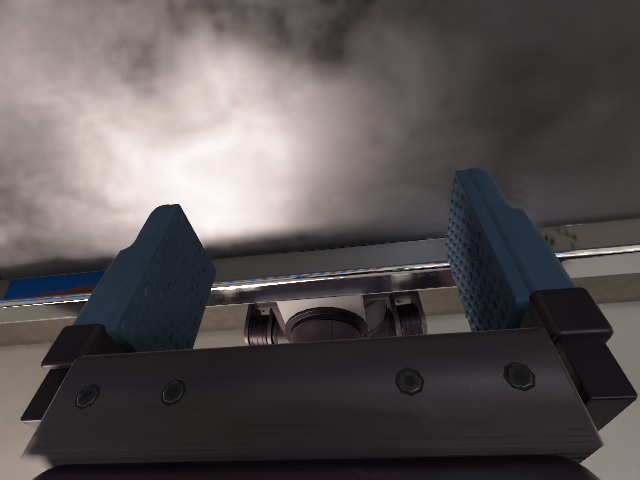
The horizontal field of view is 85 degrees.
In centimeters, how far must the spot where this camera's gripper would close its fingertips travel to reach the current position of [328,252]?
12.5

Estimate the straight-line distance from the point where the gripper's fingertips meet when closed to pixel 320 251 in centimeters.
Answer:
12.7

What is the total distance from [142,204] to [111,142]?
0.152 ft

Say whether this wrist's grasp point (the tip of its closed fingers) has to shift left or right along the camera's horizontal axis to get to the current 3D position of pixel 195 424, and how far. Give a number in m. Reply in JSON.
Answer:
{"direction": "left", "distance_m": 0.021}

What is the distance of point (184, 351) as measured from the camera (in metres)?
0.07

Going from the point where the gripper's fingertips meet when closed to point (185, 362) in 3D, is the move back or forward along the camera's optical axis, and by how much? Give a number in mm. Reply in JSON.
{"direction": "back", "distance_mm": 62}

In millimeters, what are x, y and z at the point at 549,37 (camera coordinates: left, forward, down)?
(-107, 162, -95)

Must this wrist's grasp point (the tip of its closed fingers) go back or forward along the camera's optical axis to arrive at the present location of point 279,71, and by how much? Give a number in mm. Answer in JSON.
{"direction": "forward", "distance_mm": 43}

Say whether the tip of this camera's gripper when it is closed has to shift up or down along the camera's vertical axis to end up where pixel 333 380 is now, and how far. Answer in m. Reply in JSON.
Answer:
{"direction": "down", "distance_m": 0.030}

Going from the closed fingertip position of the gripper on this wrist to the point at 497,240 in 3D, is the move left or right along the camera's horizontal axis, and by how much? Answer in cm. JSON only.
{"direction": "right", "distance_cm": 4.6}

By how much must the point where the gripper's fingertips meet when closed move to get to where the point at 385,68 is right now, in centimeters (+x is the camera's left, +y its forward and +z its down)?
(-3.3, 4.1, -8.1)

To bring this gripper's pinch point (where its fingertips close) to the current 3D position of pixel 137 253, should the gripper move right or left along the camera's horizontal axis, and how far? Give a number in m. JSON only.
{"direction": "left", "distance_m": 0.055}

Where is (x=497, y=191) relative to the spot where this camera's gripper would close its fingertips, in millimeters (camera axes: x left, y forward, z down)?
(-52, -30, -9)

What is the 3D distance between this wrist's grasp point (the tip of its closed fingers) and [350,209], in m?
0.11

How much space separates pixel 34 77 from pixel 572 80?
10.83 inches

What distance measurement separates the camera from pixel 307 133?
19.8 centimetres

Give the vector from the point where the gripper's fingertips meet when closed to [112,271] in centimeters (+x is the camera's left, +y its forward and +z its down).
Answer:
(6.1, -2.9, 1.4)

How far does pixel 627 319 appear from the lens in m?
1.64

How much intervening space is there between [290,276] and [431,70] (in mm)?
153

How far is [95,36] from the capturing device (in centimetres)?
16.5
